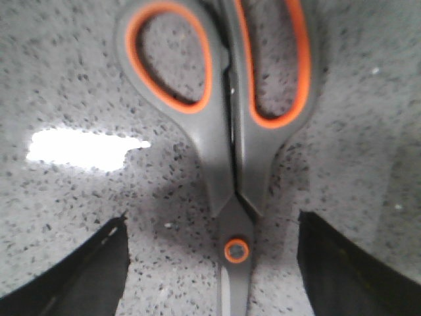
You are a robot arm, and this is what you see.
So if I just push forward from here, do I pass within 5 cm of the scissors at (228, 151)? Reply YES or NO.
YES.
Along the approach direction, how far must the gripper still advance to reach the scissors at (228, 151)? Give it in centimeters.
Around 2.4 cm.
